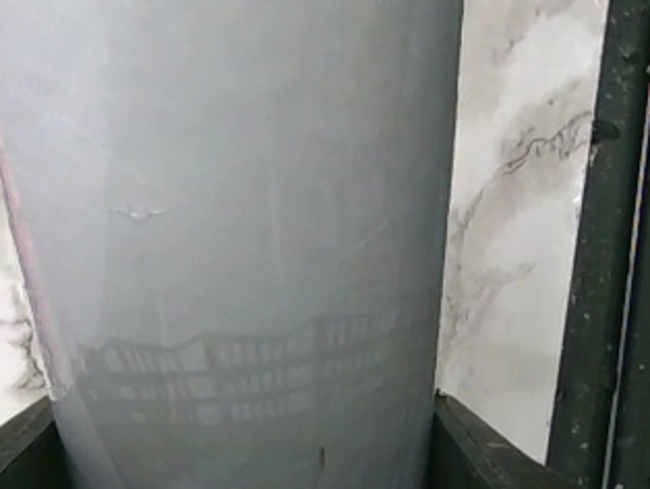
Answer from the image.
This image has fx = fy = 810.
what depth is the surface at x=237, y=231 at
Maybe 0.092 m.
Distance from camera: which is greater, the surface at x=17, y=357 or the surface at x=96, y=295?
The surface at x=17, y=357, I'd say.
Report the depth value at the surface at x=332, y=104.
0.091 m or so.
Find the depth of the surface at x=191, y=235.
I'd say 0.092 m.
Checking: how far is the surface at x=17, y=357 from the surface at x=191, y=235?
Looks like 0.286 m.
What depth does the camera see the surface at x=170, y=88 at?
It's about 0.086 m away.
